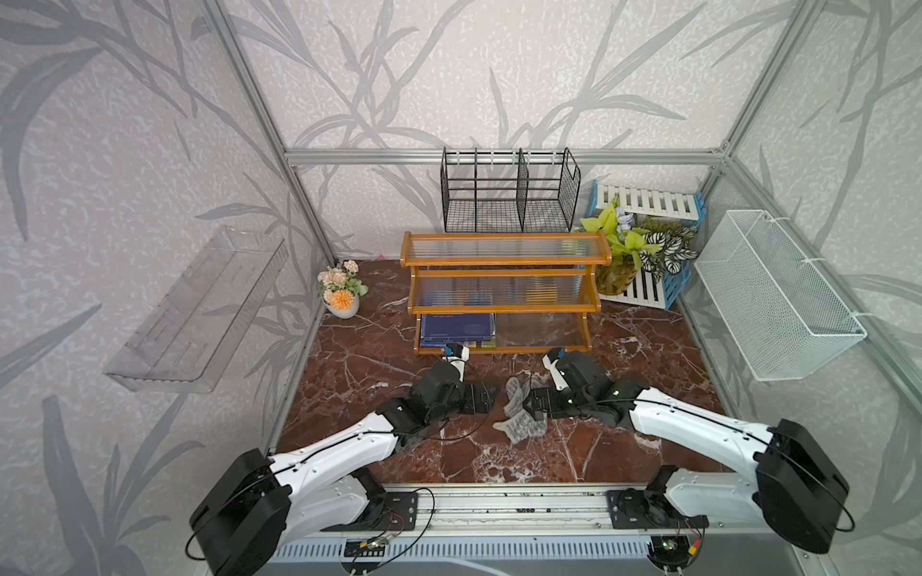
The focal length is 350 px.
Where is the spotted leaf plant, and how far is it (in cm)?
(675, 250), 89.9 cm
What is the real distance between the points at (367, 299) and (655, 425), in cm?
87.3
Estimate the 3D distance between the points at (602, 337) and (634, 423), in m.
0.47
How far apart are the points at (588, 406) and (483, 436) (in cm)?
30.3
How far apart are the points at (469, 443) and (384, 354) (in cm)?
34.4
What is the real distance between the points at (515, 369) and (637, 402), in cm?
42.8
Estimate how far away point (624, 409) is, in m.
0.58
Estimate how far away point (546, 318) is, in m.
1.07
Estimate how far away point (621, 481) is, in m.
0.79
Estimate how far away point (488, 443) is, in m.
0.84
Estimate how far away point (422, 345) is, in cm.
98.6
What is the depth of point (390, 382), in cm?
94.0
